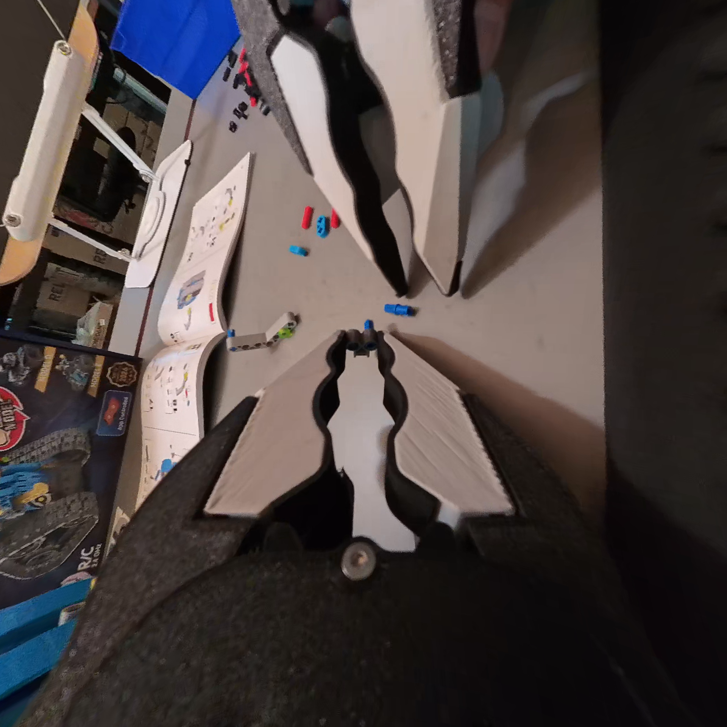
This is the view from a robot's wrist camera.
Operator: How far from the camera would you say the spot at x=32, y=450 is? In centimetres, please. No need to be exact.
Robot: approx. 31 cm
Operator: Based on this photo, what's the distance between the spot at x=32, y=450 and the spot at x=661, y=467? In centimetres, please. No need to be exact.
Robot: approx. 48 cm
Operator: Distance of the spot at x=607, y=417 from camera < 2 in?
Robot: no
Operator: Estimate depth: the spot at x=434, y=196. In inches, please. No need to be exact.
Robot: approx. 4 in
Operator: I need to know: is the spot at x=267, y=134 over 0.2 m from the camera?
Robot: yes
